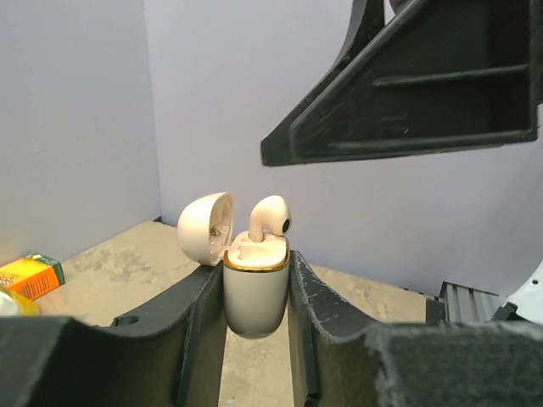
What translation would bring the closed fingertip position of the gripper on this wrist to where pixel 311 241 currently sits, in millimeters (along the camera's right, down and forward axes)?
(89, 57, 620)

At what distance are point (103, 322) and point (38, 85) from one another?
426mm

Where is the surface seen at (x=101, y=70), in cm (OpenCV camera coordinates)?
(-36.4, -28.1, 67.8)

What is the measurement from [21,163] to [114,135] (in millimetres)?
202

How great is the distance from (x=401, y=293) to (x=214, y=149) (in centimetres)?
52.3

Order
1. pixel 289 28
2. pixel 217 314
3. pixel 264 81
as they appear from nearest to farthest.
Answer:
pixel 217 314 → pixel 289 28 → pixel 264 81

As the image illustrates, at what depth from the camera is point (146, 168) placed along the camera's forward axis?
84.8cm

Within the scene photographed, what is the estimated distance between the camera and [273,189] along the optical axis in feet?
2.508

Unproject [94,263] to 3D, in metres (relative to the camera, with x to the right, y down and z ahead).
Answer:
(-0.379, 0.119, 0.682)

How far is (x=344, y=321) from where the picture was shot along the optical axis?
7.5cm

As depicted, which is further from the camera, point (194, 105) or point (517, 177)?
point (194, 105)

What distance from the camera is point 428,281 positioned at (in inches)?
27.11

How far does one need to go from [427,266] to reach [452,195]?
6.27 inches

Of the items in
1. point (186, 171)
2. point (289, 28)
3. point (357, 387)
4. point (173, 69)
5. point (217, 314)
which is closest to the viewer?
point (357, 387)

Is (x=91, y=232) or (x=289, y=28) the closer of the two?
(x=289, y=28)

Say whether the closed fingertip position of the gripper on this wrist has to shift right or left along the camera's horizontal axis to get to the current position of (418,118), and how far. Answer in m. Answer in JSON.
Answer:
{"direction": "right", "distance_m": 0.057}

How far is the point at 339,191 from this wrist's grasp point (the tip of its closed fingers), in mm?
573

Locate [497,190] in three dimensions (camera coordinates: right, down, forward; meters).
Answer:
(0.392, -0.028, 0.582)

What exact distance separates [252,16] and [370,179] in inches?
15.80

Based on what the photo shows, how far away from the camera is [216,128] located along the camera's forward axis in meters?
0.774

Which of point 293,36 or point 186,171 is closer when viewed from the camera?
point 293,36

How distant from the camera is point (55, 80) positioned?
1.961ft

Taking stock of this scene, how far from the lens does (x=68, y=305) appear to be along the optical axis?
559 mm

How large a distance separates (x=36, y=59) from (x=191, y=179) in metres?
0.395

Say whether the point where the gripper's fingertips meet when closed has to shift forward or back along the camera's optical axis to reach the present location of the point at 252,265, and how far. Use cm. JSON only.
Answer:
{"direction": "back", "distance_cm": 4.2}

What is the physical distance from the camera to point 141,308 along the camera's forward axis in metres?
0.084

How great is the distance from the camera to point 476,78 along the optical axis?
112 mm
